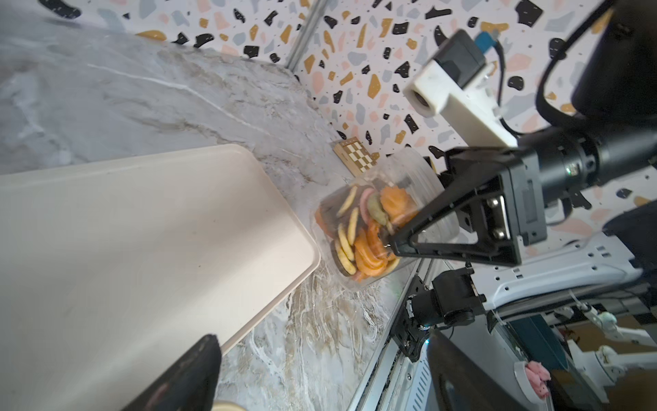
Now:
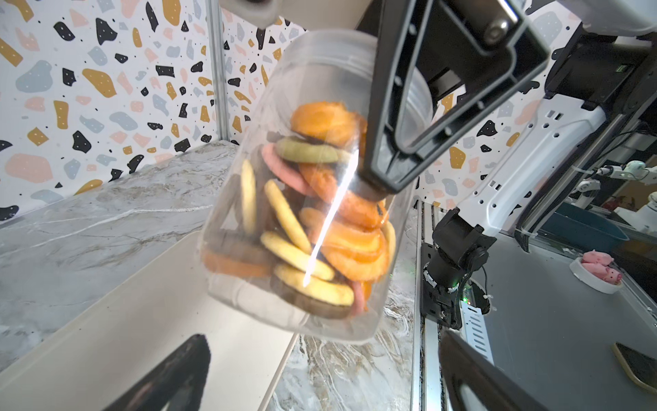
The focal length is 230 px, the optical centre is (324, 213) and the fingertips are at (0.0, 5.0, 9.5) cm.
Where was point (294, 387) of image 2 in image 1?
[270, 331]
